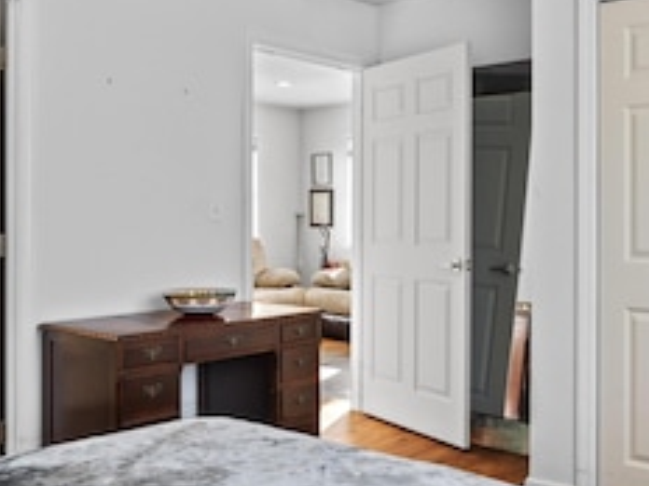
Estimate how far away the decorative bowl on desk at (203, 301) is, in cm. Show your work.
Edges: (163, 298), (235, 298)
Actual size ≈ 31.2 cm
Size in the image = 235 - 163 = 72 px
Focal length ≈ 840 px
Distance = focal length × actual size / size in the image = 840 × 31.2 / 72 = 364.0 cm
